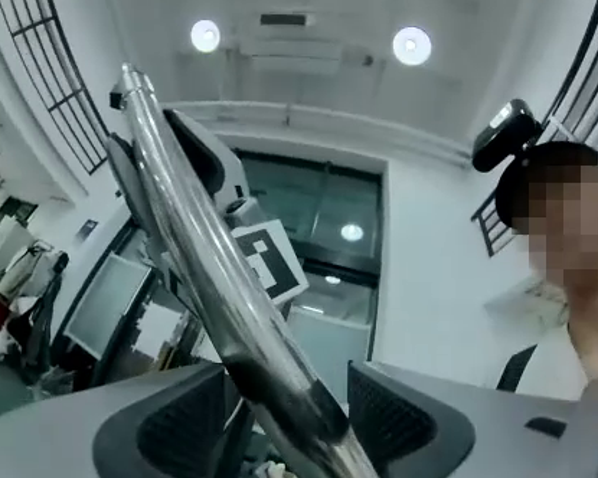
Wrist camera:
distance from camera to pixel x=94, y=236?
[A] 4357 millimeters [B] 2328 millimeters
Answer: B
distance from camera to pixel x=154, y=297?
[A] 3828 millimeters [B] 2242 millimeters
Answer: B
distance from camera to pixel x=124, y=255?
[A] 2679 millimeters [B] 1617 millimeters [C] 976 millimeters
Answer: A
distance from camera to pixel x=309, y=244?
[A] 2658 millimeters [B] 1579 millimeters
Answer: A
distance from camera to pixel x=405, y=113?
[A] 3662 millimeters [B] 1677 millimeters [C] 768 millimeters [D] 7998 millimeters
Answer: A
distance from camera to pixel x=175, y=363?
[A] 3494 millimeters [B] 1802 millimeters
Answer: B
